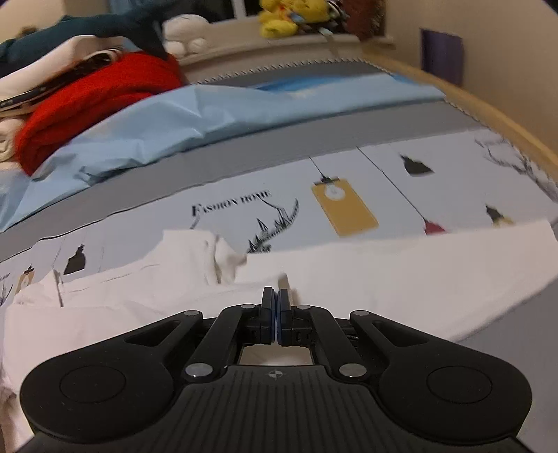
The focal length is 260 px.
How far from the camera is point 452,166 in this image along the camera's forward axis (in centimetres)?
38.9

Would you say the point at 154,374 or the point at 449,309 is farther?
the point at 449,309

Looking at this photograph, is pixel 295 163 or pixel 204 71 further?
pixel 204 71

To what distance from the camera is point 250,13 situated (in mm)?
1391

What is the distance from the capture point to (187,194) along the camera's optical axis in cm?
42.3

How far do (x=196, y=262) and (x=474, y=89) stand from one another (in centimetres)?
126.6

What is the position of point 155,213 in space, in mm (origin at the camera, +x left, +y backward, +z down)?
(203, -402, -34)

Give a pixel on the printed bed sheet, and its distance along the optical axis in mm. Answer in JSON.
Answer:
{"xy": [348, 167], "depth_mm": 413}

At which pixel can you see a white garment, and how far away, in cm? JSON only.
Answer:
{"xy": [383, 278], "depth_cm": 26.7}

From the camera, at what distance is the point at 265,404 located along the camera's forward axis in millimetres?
46

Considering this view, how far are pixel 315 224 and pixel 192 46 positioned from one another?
1.054 meters

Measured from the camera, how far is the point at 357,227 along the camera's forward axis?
1.059 feet

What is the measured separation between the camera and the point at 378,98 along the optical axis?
59.9 cm

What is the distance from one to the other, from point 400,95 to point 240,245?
631mm

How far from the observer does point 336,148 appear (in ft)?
1.510

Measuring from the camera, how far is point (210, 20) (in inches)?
54.11

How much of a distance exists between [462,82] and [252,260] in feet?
4.040

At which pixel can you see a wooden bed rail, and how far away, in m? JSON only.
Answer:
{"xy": [470, 104], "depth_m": 0.537}

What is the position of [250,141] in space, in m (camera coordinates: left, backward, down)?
(0.055, -0.517, -0.189)
